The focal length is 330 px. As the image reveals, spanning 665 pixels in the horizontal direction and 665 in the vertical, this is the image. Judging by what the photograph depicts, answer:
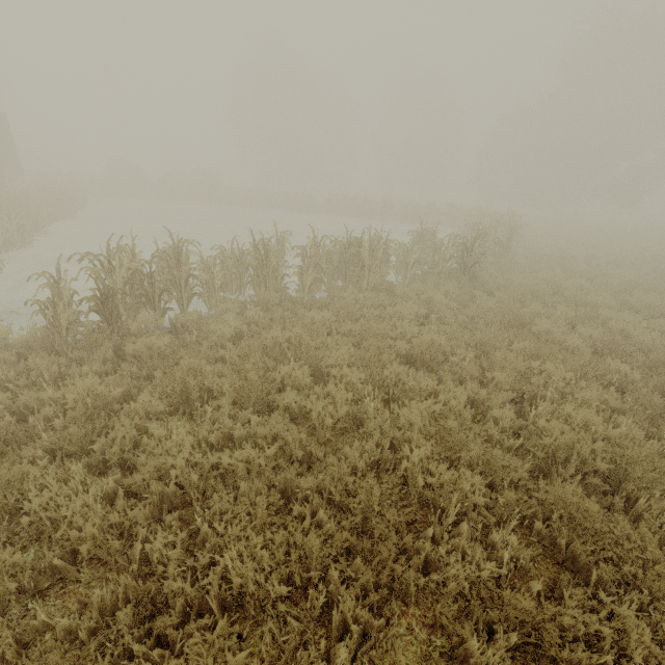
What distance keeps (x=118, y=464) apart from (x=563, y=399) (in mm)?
6308

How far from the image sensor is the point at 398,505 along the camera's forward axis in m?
3.39

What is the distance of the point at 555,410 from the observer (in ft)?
16.4

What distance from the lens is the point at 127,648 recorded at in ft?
7.60

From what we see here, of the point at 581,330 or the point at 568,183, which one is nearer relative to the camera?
the point at 581,330

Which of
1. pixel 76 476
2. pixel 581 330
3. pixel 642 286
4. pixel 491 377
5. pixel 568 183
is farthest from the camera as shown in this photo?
pixel 568 183

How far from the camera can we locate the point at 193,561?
2.80 metres

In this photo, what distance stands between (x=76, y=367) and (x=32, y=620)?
357 cm

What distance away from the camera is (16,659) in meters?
2.23

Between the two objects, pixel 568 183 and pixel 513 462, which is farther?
pixel 568 183

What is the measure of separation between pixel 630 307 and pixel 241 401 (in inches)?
410

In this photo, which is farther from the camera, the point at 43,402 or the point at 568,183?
the point at 568,183

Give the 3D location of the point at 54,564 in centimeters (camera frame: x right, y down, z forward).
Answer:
(-231, 193, 277)

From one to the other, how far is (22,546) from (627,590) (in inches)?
212

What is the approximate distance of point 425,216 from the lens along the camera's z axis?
2711 cm

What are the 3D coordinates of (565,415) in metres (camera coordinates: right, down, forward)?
(3.18, 1.12, 4.53)

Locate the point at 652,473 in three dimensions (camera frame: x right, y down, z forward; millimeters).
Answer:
(3596, 1585, 3742)

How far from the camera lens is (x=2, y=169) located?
1969 cm

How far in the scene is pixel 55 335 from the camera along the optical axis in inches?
218

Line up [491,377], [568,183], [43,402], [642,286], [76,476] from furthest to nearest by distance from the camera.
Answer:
[568,183] > [642,286] > [491,377] > [43,402] > [76,476]
